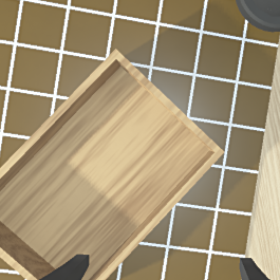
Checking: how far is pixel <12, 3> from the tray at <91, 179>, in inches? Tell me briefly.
The tray at <91, 179> lies at a distance from pixel <12, 3> of about 8 in.
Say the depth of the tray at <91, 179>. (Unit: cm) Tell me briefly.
The estimated depth of the tray at <91, 179> from the camera is 44 cm.
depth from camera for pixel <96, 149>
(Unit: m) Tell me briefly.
Pixel <96, 149> is at a depth of 0.44 m.
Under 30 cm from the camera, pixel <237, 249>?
No.
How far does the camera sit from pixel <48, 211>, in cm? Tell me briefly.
The depth of pixel <48, 211> is 44 cm.
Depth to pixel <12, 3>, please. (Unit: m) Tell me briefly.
Pixel <12, 3> appears at a camera distance of 0.44 m.
